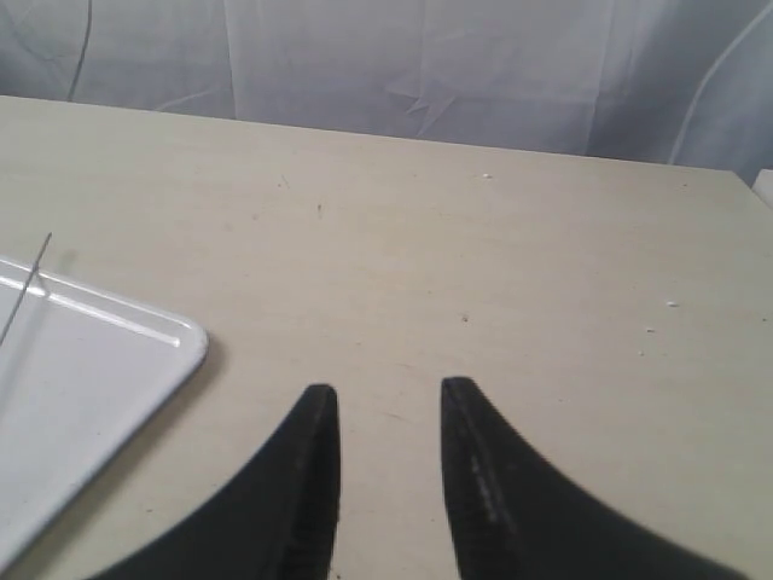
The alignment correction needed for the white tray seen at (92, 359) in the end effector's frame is 0.175 meters left and 0.106 meters down.
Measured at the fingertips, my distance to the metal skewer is 0.402 meters.
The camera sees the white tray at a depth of 0.361 meters.
